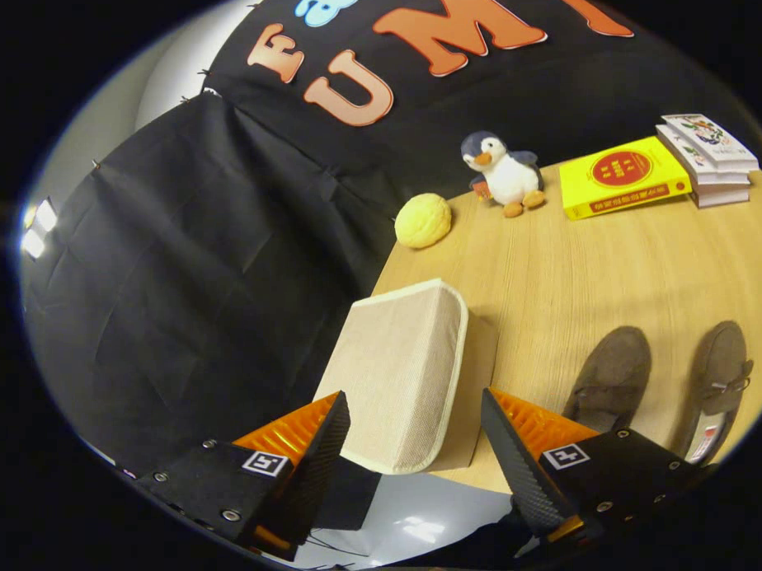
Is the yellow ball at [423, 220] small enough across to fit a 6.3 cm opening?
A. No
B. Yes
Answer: A
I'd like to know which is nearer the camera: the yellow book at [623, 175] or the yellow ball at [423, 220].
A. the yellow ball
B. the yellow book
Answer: B
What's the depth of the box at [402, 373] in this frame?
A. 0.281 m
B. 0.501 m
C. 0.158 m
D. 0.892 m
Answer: A
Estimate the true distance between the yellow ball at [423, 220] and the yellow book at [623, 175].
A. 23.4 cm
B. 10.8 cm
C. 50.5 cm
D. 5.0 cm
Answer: C
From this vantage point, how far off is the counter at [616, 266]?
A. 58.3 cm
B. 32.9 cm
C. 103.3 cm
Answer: B
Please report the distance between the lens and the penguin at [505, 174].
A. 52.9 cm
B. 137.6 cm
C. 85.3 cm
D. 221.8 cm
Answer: A
